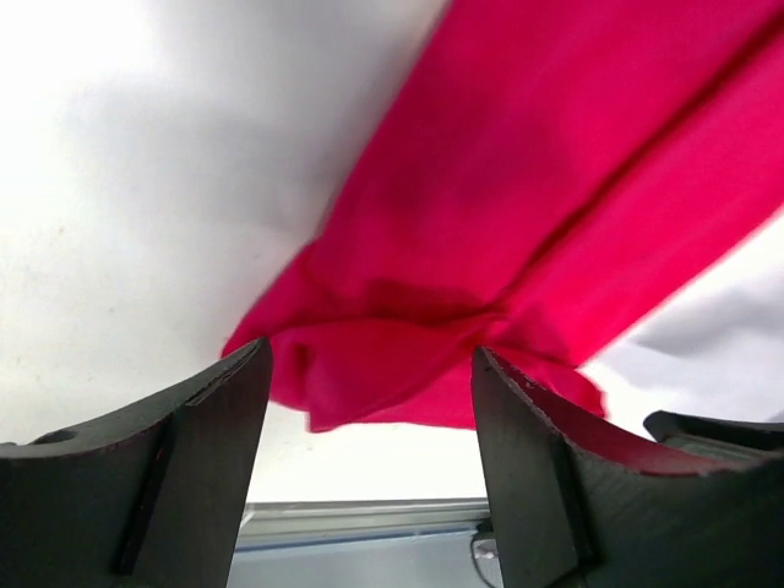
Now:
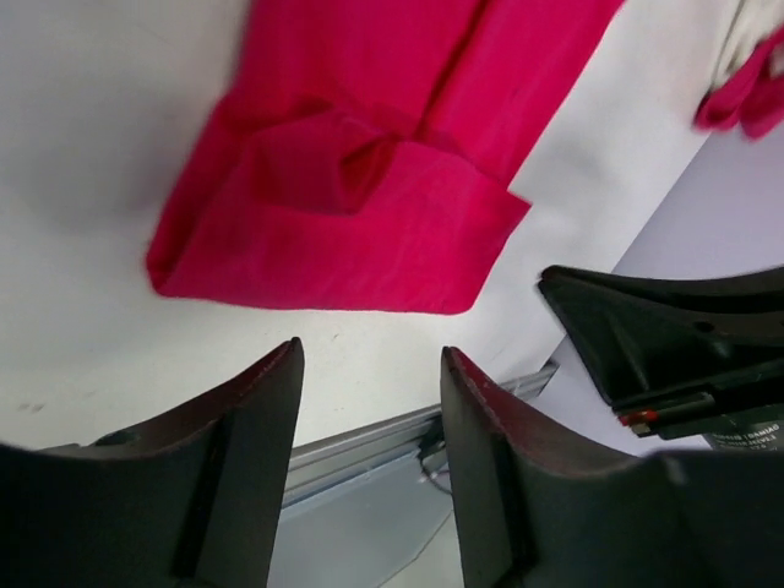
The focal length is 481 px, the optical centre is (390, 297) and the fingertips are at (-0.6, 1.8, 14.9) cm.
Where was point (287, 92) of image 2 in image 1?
[357, 277]
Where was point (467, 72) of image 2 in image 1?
[573, 247]
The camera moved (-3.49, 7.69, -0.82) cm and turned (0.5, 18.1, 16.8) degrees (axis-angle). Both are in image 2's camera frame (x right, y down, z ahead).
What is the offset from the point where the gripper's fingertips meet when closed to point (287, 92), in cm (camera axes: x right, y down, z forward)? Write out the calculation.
Same point in image 1: (357, 277)
Lens distortion: small
With the camera's turn undone = (357, 277) rotated by (-0.5, -18.1, -16.8) degrees = (194, 314)
Shift in y = 314 - 92 = 222 px
Pixels from centre = 314 - 297 = 17 px
Depth = (focal length · move down - pixels from centre · move ahead) / shift = (481 · 7.69 - 17 · (-0.82)) / 222 = (3698.89 - (-13.94)) / 222 = 3712.83 / 222 = 16.7 cm
Right of the camera = (x - centre x) · depth / focal length = (287 - 390) · 16.7 / 481 = -3.6 cm
Down from the camera = (y - centre y) · depth / focal length = (92 - 297) · 16.7 / 481 = -7.1 cm
From the fingertips = (right, down, depth) - fingertips = (-3.6, -7.1, 16.7) - (-0.6, 1.8, 14.9) = (-3.0, -8.9, 1.8) cm
Between the fingers? no
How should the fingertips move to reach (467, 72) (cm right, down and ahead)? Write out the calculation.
Same point in image 1: (573, 247)
Lens distortion: small
With the camera's turn undone = (573, 247) rotated by (-0.5, -18.1, -16.8) degrees = (395, 228)
Shift in y = 228 - 72 = 156 px
Pixels from centre = 228 - 297 = -69 px
Depth = (focal length · move down - pixels from centre · move ahead) / shift = (481 · 7.69 - (-69) · (-0.82)) / 156 = (3698.89 - 56.58) / 156 = 3642.31 / 156 = 23.3 cm
Right of the camera = (x - centre x) · depth / focal length = (467 - 390) · 23.3 / 481 = 3.7 cm
Down from the camera = (y - centre y) · depth / focal length = (72 - 297) · 23.3 / 481 = -10.9 cm
From the fingertips = (right, down, depth) - fingertips = (3.7, -10.9, 23.3) - (-0.6, 1.8, 14.9) = (4.3, -12.7, 8.4) cm
Between the fingers? no
